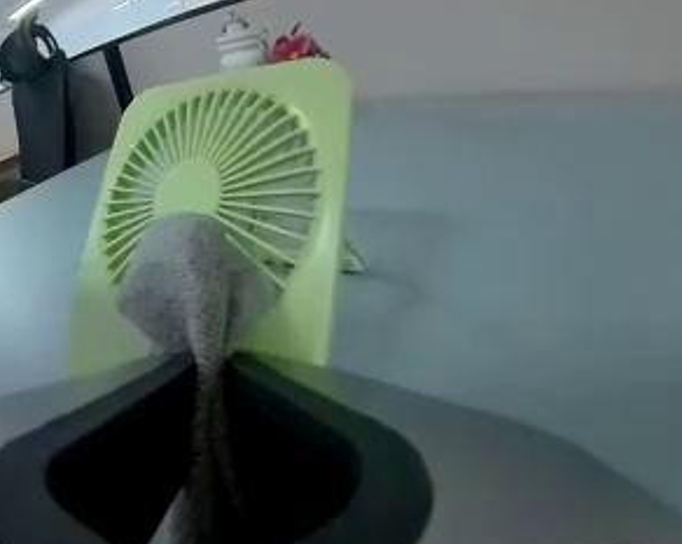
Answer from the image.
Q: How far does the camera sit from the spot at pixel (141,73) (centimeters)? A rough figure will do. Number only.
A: 65
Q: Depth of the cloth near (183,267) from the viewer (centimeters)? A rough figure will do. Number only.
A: 10
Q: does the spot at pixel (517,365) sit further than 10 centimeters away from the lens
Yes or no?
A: Yes.
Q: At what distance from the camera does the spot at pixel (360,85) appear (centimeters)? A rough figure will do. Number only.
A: 60
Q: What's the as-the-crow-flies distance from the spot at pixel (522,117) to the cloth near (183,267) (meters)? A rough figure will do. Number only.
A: 0.48
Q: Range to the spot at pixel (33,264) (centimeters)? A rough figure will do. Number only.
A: 25
